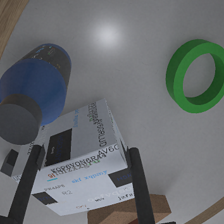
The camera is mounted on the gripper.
fingertip-to-roll of tape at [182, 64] distance (millimeters) ... 149
the cube at [9, 163] depth from viewpoint (millimeters) ... 236
end effector aim correction toward the cube at [9, 163] (millimeters; positive means right and down) ... -126, 76
